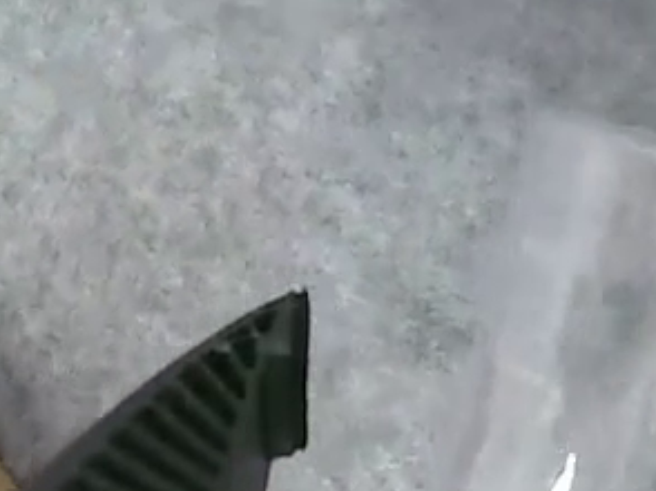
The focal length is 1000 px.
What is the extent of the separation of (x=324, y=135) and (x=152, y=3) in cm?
5.7

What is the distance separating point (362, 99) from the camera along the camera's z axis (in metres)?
0.204

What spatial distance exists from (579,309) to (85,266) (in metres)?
0.122

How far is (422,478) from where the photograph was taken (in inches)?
7.94

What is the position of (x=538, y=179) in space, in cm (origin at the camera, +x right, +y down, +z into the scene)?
(3.9, -1.2, 18.5)

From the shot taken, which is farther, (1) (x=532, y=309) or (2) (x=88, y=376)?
(2) (x=88, y=376)

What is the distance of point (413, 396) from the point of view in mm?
202

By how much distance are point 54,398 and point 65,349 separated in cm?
1.3

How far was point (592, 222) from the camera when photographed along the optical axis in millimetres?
180

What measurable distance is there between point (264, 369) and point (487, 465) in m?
0.086

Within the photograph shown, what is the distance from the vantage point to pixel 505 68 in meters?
0.187

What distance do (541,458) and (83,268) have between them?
119 mm

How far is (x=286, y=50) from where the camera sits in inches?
8.41

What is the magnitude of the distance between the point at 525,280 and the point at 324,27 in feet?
0.222

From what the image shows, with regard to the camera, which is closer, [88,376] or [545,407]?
[545,407]

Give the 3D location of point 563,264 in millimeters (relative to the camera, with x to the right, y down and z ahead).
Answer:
(43, 4, 184)

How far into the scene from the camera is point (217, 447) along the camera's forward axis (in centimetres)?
11.0

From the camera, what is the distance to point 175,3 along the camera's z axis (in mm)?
229

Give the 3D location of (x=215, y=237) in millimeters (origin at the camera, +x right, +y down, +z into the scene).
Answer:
(-25, -2, 226)

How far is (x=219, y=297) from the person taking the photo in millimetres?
226
